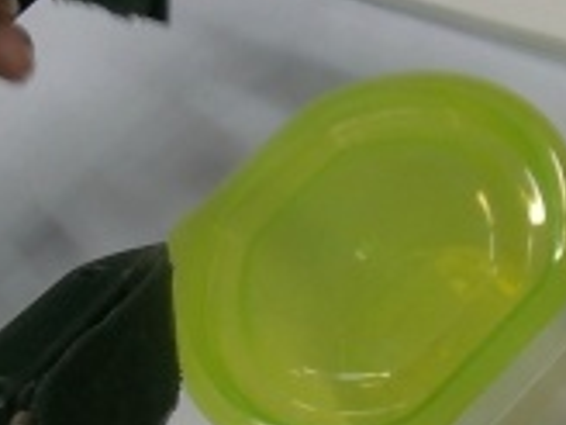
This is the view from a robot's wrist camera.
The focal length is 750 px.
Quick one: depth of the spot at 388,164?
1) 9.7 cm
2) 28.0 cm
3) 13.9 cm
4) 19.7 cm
4) 19.7 cm
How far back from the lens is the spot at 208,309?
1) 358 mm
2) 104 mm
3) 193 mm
3) 193 mm
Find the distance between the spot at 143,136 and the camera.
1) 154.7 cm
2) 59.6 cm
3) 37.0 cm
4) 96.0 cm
3) 37.0 cm
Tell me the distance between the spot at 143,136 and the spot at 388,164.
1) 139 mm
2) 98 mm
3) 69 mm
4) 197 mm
4) 197 mm
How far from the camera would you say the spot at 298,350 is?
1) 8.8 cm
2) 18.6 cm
2) 18.6 cm
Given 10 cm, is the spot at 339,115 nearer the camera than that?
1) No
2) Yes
1) No
